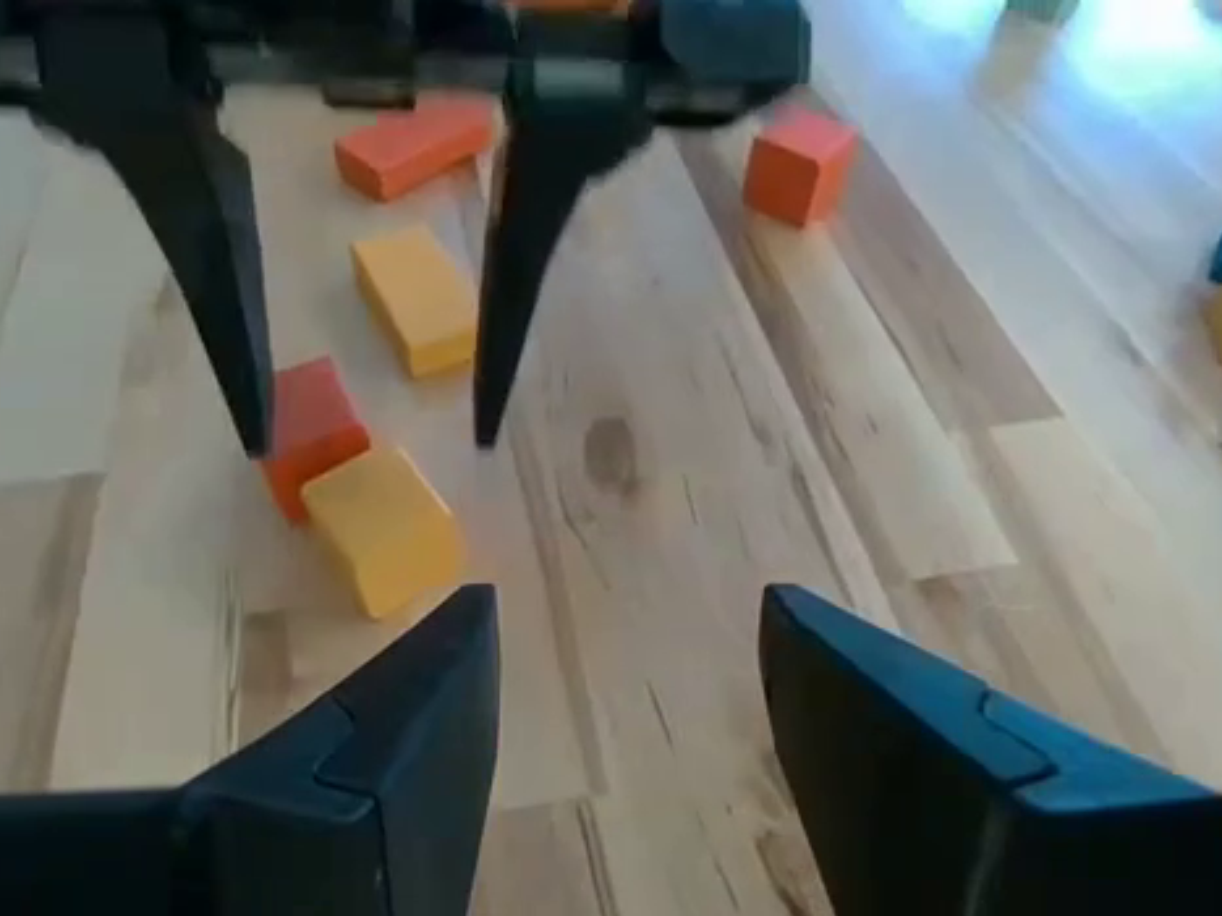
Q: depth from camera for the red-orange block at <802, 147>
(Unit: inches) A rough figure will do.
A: 13 in
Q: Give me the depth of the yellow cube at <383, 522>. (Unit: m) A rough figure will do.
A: 0.22 m
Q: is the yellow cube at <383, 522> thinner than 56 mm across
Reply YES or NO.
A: YES
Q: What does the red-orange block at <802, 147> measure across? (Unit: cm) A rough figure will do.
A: 4 cm
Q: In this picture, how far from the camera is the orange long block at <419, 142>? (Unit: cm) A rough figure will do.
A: 34 cm
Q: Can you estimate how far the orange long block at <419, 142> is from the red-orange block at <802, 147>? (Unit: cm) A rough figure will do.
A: 15 cm
